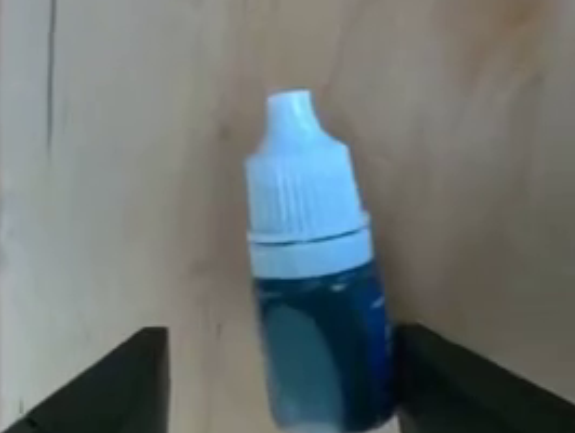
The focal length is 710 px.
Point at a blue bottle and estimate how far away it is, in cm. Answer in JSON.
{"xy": [316, 289], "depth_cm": 9.1}
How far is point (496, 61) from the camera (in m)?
0.09
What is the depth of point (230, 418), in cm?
11.9
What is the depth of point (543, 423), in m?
0.08
